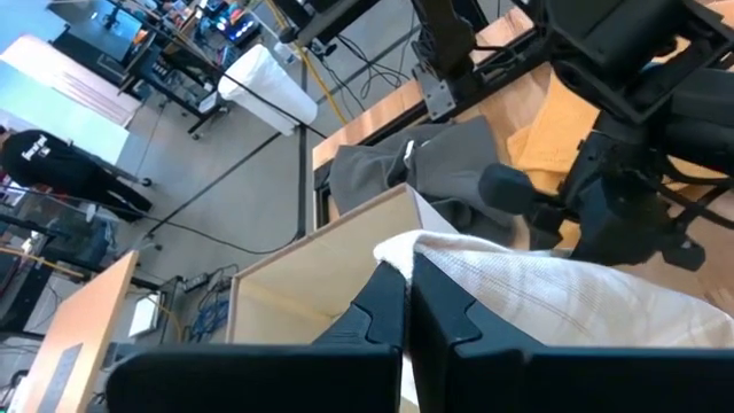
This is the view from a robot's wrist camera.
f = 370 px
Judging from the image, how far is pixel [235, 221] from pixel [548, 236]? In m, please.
2.785 m
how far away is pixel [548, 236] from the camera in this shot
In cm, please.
34.4 cm
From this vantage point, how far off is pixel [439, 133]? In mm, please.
637 mm
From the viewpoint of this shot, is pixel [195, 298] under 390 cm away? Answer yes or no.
Yes
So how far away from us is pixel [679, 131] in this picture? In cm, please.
25.0 cm
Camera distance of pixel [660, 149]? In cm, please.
27.5 cm
